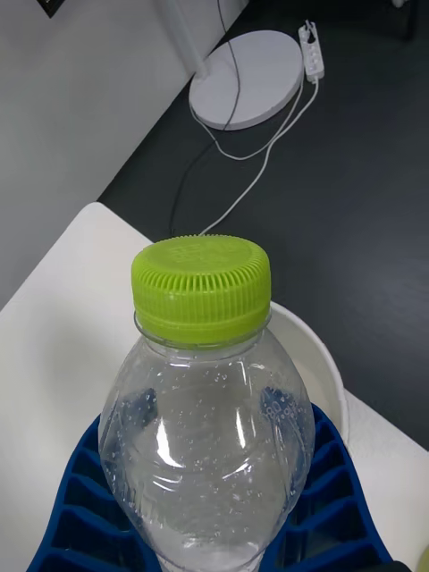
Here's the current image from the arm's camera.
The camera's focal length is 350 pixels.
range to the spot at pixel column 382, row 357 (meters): 1.09
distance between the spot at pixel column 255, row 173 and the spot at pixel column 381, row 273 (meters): 0.67
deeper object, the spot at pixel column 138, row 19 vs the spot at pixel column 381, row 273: spot at pixel column 138, row 19
